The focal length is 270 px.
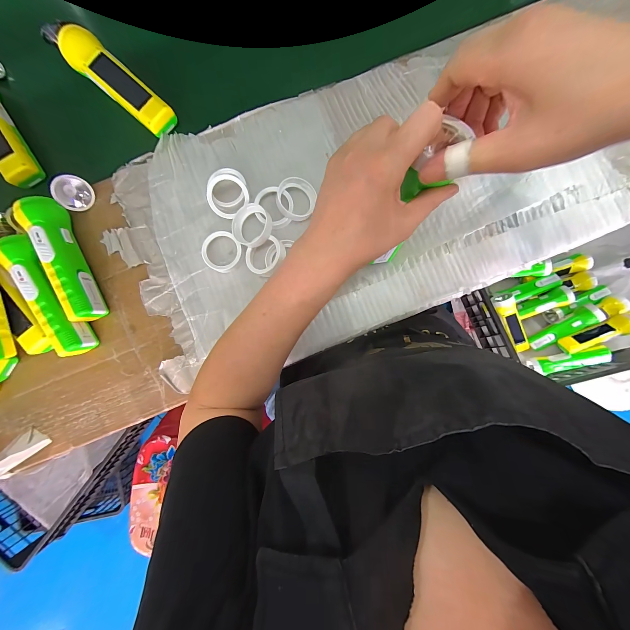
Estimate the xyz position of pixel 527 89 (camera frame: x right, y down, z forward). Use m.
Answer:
(0.117, -0.124, 0.146)

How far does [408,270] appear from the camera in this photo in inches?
13.93

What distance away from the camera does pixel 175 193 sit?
0.353m

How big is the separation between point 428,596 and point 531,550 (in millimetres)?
50

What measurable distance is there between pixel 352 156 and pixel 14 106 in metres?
0.487

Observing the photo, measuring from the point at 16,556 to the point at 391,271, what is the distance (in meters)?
1.151

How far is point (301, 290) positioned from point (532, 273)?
2.628 ft

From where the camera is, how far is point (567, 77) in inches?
5.24

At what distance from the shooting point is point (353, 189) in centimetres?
18.5

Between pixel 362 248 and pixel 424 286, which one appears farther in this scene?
pixel 424 286

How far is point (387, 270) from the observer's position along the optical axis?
0.355m

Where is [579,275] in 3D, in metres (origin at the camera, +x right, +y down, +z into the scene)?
(0.717, -0.107, 0.719)

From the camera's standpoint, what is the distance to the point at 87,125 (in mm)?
423

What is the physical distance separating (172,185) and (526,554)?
1.494 feet

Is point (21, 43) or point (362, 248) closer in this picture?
point (362, 248)

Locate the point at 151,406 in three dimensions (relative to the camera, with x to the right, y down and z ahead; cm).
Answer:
(-21.9, 12.3, 35.6)

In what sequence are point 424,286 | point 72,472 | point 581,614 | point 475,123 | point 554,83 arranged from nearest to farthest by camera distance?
point 581,614 < point 554,83 < point 475,123 < point 424,286 < point 72,472

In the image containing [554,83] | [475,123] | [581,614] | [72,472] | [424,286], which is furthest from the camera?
[72,472]

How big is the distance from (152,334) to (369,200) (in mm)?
330

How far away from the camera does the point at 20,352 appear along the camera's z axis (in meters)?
0.329

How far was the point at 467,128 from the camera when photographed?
203mm

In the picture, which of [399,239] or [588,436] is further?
[399,239]

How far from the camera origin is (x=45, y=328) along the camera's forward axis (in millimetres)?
312
